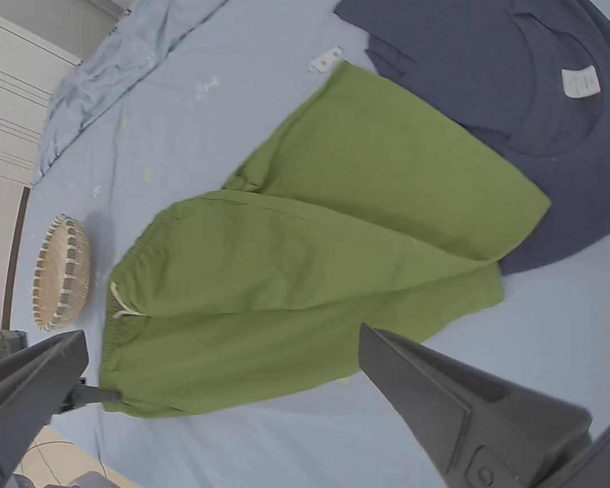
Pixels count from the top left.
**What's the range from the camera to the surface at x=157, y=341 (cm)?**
Maybe 34.1 centimetres.

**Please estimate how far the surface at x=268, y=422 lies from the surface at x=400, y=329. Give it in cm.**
I'd say 17.8 centimetres.

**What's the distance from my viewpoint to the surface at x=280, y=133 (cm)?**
About 34.1 centimetres.

